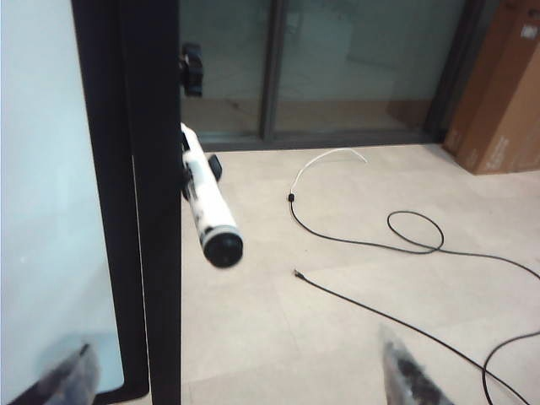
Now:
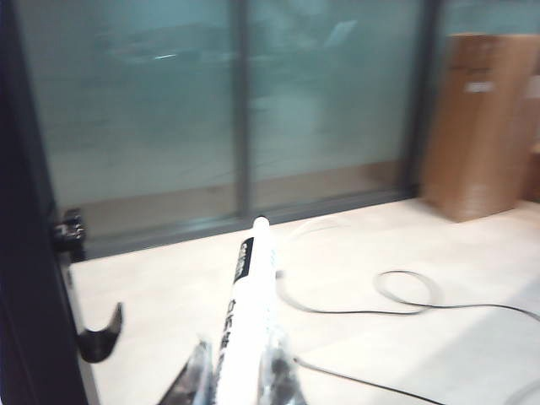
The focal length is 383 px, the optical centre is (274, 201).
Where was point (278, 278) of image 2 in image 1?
[290, 200]
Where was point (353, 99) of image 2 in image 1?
[397, 26]
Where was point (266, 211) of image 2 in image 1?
[285, 134]
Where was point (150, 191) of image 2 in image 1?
hidden
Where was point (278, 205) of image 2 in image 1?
[297, 130]
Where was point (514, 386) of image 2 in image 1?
[501, 330]
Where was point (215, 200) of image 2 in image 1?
[237, 116]
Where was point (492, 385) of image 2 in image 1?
[480, 325]
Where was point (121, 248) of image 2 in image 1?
hidden
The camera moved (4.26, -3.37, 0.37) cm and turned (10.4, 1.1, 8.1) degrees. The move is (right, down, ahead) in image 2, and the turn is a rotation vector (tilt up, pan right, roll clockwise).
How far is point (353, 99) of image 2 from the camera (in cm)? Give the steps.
In image 1: (397, 26)
Lens distortion: small
With the camera's turn undone = (397, 26) rotated by (-10.4, -1.1, -8.1) degrees = (362, 91)
Shift in x = 362 - 353 = 9 px, too small to triangulate
Depth ≈ 202.5 cm
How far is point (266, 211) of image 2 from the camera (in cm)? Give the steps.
In image 1: (285, 134)
Lens distortion: small
With the camera's turn undone = (285, 134) rotated by (-10.4, -1.1, -8.1) degrees = (273, 204)
Shift in x = 273 - 266 = 7 px, too small to triangulate
Depth ≈ 208.5 cm
